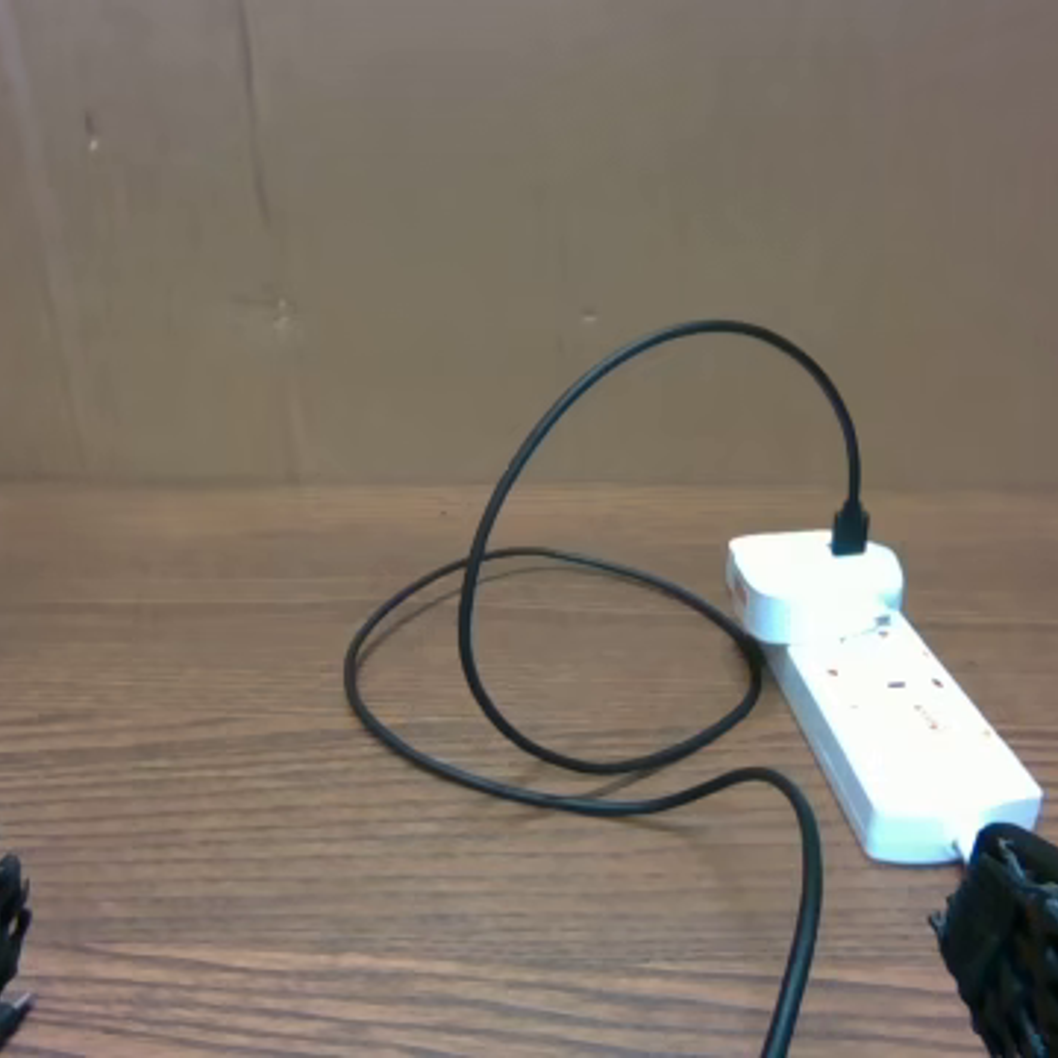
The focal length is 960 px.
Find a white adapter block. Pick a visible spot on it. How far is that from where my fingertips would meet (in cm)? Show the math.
Where the fingertips would meet: pixel (498, 875), depth ≈ 9.5 cm
White adapter block: pixel (812, 592), depth ≈ 39.7 cm
Ahead = object depth − fingertip depth = 39.7 − 9.5 = 30.2 cm
Right of the fingertips ≈ 13.0 cm
Down from the fingertips ≈ -0.7 cm
Total distance = √(ahead² + right² + down²) = √(30.2² + 13.0² + (-0.7)²) = 32.9 cm
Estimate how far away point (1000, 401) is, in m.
0.58
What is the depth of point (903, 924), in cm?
30.8
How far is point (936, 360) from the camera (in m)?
0.57
